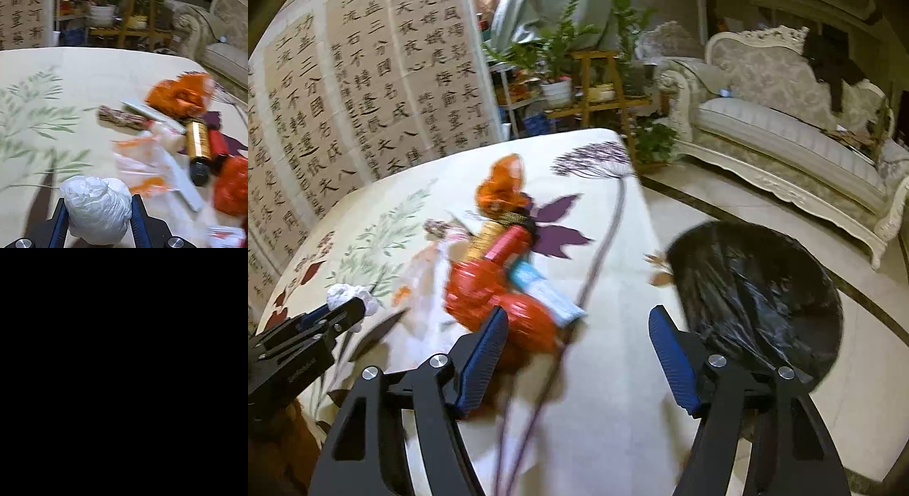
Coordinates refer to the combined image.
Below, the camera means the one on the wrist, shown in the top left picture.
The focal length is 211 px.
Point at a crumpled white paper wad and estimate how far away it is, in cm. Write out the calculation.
Location: (96, 210)
Opposite edges: (67, 209), (131, 212)
Apparent size = √((131 - 67)² + (212 - 209)²) = 64 px
Real size ≈ 3.3 cm
Depth = focal length × real size / apparent size = 211 × 3.3 / 64 = 10.9 cm
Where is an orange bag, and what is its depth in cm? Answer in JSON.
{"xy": [178, 95], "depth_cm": 23.7}
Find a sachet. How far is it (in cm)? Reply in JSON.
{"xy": [223, 240], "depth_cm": 13.2}
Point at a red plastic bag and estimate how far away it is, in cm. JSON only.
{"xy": [246, 192], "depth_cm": 13.6}
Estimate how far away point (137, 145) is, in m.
0.192
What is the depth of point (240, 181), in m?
0.138
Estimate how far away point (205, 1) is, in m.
3.105
